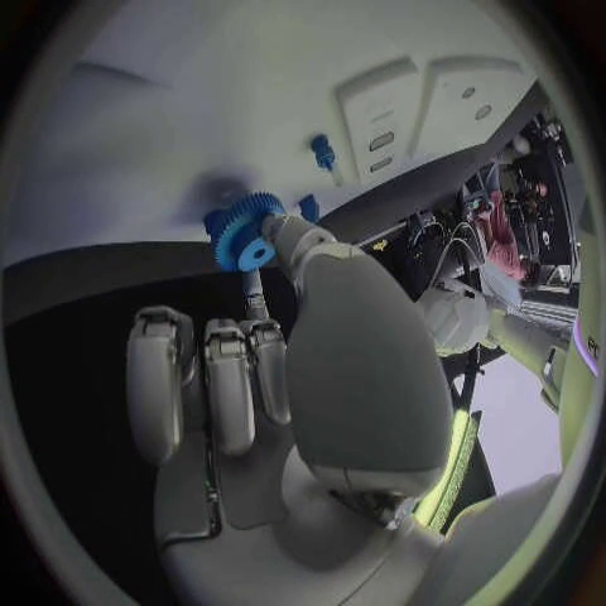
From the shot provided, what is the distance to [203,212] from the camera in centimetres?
12.5

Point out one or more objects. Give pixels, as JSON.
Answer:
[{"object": "gear", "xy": [245, 232]}, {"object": "board", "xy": [190, 114]}]

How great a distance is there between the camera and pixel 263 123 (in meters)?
0.074

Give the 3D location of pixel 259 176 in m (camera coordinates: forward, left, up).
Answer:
(0.117, 0.030, 0.079)

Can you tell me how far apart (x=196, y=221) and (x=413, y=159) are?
248 millimetres

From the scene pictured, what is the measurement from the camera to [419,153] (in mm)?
139

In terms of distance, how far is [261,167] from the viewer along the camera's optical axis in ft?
0.358

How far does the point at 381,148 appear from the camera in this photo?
0.118m

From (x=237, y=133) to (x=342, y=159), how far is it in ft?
0.330

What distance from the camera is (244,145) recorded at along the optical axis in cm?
8.3

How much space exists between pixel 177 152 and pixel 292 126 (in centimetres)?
6.8

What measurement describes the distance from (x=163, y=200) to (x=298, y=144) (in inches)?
3.90

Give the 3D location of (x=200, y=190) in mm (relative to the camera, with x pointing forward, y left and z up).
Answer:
(100, 69, 64)

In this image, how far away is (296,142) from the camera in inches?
3.83

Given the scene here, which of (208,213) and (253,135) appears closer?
(253,135)

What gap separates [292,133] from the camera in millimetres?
89

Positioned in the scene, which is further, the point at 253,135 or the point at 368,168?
the point at 368,168

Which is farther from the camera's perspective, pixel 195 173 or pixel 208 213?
pixel 208 213
